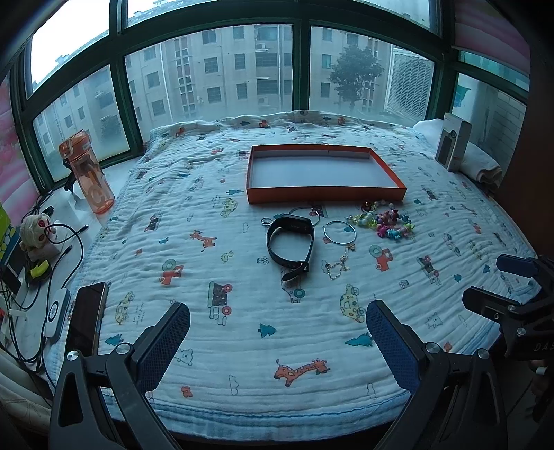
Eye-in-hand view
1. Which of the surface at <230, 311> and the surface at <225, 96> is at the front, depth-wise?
The surface at <230, 311>.
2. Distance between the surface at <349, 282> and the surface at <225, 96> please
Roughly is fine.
676 millimeters.
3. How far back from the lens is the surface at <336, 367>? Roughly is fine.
173 millimeters.
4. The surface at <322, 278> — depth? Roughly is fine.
253 millimeters.
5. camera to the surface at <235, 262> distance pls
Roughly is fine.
272 millimeters.
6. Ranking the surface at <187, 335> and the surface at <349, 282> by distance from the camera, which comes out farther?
The surface at <349, 282>.
